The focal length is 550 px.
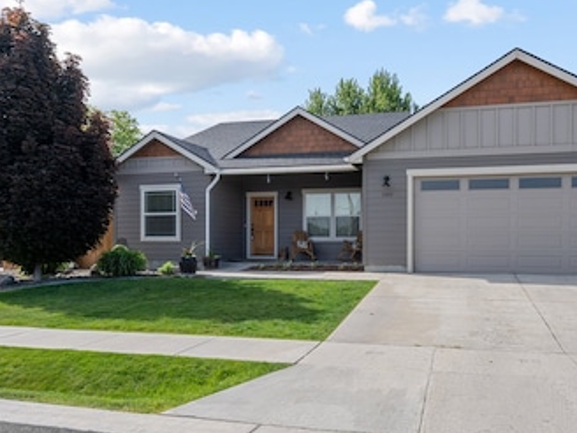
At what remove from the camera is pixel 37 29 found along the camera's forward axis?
1369 cm

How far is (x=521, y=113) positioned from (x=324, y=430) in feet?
37.4

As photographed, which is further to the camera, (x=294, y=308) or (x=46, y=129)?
(x=46, y=129)

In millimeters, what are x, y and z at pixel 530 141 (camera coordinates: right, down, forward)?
(5997, -1831, 13313)

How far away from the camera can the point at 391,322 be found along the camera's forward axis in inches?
331

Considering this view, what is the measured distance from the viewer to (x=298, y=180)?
59.2ft

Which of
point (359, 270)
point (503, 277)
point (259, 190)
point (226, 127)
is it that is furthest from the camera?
point (226, 127)

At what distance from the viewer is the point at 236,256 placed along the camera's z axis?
61.1ft

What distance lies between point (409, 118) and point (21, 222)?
955cm

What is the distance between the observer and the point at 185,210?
1687cm

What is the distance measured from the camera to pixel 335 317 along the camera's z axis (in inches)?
347

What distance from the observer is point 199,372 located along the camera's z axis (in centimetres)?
617

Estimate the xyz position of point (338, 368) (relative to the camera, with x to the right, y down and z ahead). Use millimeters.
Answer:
(574, 1729, 6113)

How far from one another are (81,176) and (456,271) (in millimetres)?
9517

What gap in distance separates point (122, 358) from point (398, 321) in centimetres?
415

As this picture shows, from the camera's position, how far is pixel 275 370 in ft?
20.0

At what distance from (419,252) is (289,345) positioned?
25.4 ft

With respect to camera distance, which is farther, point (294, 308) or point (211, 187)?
point (211, 187)

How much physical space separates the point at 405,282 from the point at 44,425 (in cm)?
885

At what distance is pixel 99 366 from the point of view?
6.53m

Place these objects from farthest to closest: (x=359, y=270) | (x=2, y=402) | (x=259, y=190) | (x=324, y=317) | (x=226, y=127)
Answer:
(x=226, y=127) → (x=259, y=190) → (x=359, y=270) → (x=324, y=317) → (x=2, y=402)

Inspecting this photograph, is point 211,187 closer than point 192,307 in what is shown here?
No

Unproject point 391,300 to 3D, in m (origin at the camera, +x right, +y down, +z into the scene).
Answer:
(1.96, 1.60, 10.24)
